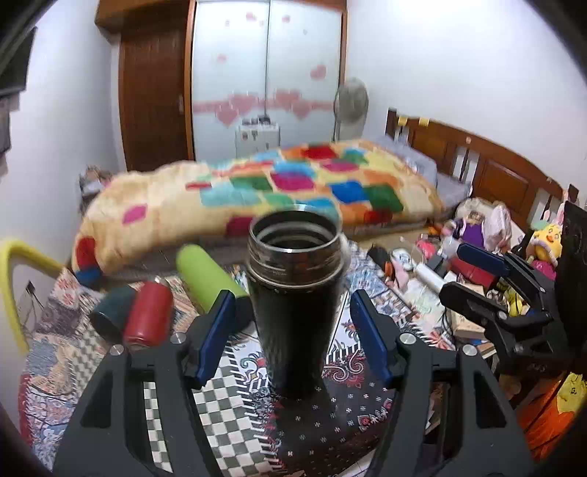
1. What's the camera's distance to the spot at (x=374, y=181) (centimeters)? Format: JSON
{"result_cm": 91.3}
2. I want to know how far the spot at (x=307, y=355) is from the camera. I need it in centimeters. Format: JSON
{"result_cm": 15.4}
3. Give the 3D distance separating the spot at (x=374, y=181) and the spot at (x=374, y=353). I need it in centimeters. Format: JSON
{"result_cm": 93.7}
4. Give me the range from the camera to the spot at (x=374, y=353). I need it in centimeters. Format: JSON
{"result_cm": 7.8}
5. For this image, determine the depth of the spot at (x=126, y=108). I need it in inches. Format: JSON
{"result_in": 69.0}
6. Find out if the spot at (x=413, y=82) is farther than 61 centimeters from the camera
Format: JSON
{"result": true}
